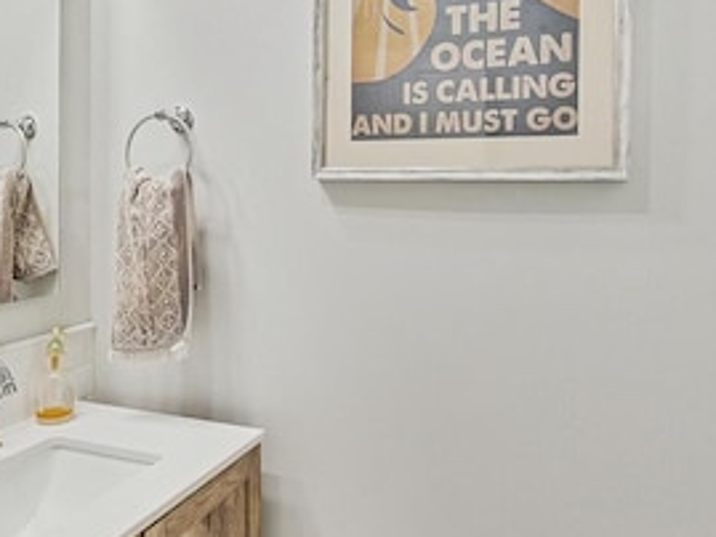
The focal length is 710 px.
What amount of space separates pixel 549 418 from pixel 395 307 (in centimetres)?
33

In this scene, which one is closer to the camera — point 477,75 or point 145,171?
point 477,75

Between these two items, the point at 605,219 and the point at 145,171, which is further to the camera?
the point at 145,171

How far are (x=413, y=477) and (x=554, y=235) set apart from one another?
53 cm

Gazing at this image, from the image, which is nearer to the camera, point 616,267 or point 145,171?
point 616,267

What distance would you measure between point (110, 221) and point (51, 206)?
6.3 inches

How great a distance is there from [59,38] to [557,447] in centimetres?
131

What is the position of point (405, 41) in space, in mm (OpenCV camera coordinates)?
(85, -429, 1304)

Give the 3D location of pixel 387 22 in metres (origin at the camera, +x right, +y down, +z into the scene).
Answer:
(0.05, -0.47, 1.31)

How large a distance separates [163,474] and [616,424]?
777 mm

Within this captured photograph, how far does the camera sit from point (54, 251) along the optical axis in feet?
5.03

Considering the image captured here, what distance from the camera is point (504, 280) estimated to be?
131 cm

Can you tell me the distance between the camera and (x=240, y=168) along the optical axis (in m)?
1.47

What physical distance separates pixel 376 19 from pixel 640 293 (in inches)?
26.5

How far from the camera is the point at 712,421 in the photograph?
48.1 inches

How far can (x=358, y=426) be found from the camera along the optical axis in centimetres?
144

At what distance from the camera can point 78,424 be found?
1.49 metres

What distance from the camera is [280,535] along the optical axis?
1.53 metres

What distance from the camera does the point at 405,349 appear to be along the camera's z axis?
4.57 feet

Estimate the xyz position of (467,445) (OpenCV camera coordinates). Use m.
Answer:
(0.19, 0.32, 1.37)

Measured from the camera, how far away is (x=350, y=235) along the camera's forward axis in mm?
1407
